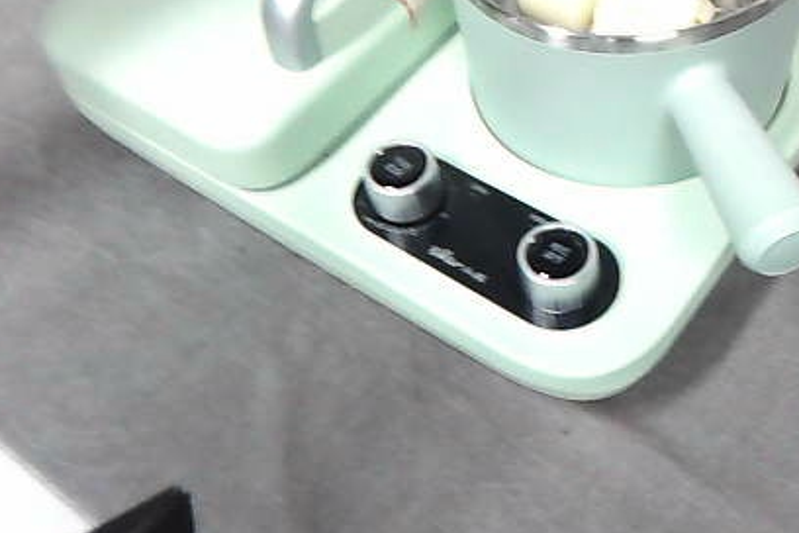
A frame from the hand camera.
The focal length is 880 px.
Out of the long straight handle and the ridged bun, which is closer in?
long straight handle
I'm wondering whether the long straight handle is less wide than 4 cm.
Yep.
Measure the long straight handle for me, longest side. Measure in centimetres. A rough figure will do. Leave out the unit.
9
Find the depth of the flat grill plate. Measure in centimetres. A rough figure will do. Leave out the unit.
43
